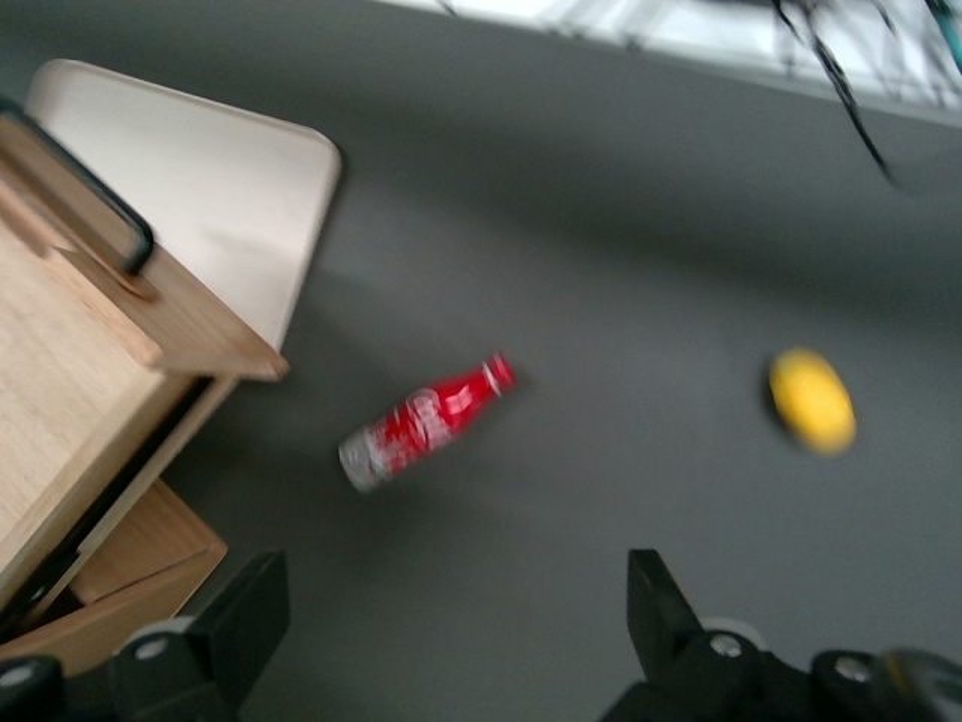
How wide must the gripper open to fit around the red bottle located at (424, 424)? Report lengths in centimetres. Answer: 6
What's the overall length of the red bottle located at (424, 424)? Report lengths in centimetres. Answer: 20
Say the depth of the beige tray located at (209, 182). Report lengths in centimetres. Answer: 63
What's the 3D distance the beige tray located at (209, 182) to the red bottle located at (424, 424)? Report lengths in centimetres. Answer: 36
